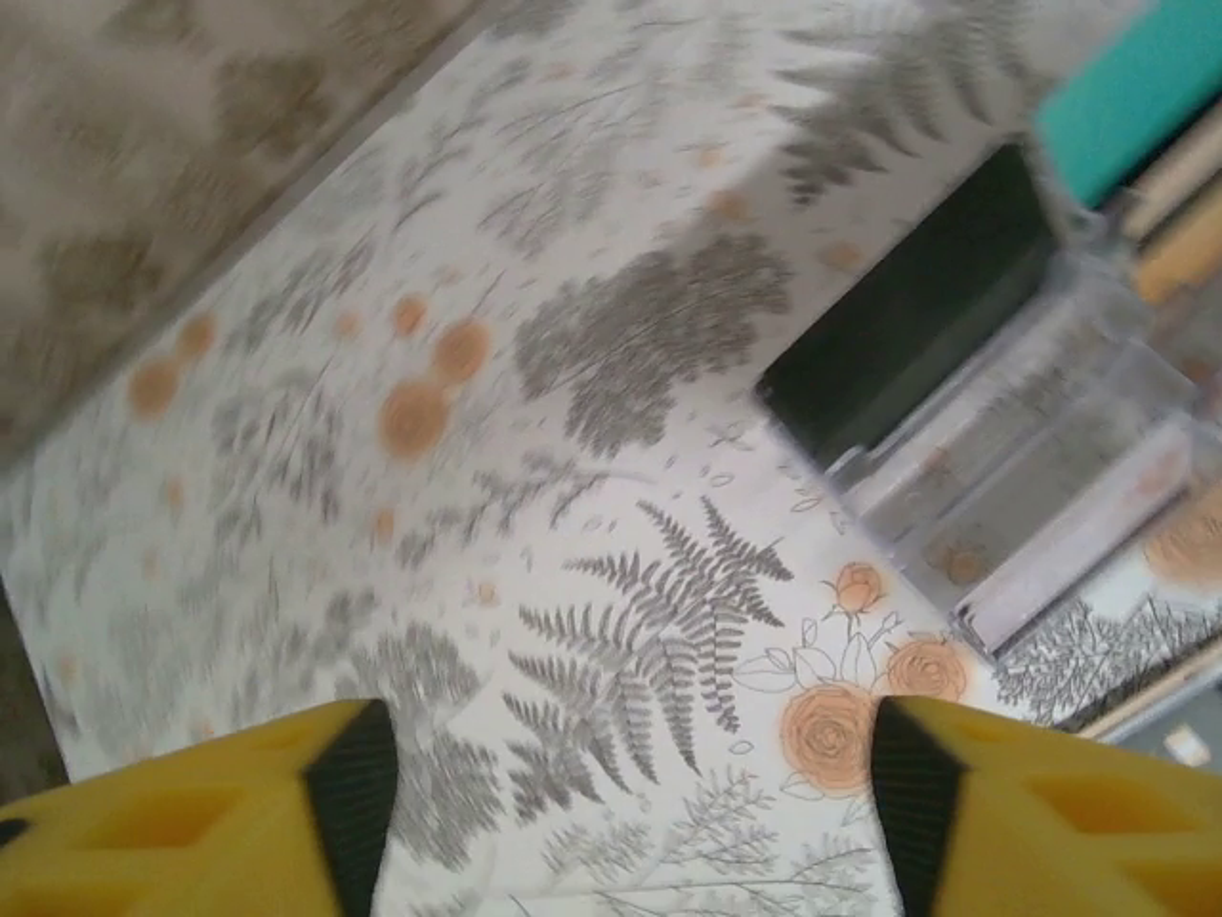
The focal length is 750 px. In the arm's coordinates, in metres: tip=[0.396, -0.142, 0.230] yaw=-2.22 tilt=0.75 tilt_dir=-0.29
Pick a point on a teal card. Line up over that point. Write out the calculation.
Teal card: at (1137, 96)
Where the gripper would land: (799, 668)
Offset right in the picture ≈ 0.107 m
Offset up in the picture ≈ 0.148 m
Picture right, in the arm's axes = (cos(yaw), sin(yaw)) = (cos(-2.22), sin(-2.22)) = (-0.605, -0.797)
Picture up, in the arm's axes = (-sin(yaw), cos(yaw)) = (0.797, -0.605)
Move = offset right × picture right + offset up × picture up = 0.107 × (-0.605, -0.797) + 0.148 × (0.797, -0.605) = (0.053, -0.175) m
New position = tip + move = (0.396, -0.142) + (0.053, -0.175) = (0.449, -0.317) m
Distance to move = √(0.053² + (-0.175)²) = 0.183 m
Lined up to begin with (within 0.02 m)? 0.183 ≥ 0.02, so no
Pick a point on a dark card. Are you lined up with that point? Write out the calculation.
Dark card: at (917, 323)
Where the gripper would land: (799, 668)
Offset right in the picture ≈ 0.048 m
Offset up in the picture ≈ 0.093 m
Picture right, in the arm's axes = (cos(yaw), sin(yaw)) = (cos(-2.22), sin(-2.22)) = (-0.605, -0.797)
Picture up, in the arm's axes = (-sin(yaw), cos(yaw)) = (0.797, -0.605)
Move = offset right × picture right + offset up × picture up = 0.048 × (-0.605, -0.797) + 0.093 × (0.797, -0.605) = (0.045, -0.095) m
New position = tip + move = (0.396, -0.142) + (0.045, -0.095) = (0.441, -0.237) m
Distance to move = √(0.045² + (-0.095)²) = 0.105 m
Lined up (within 0.02 m)? 0.105 ≥ 0.02, so no
